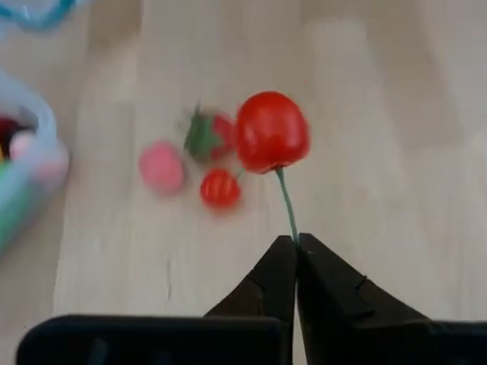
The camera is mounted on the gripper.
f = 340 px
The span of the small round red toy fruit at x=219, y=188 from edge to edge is one inch.
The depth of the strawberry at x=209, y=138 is nine inches.
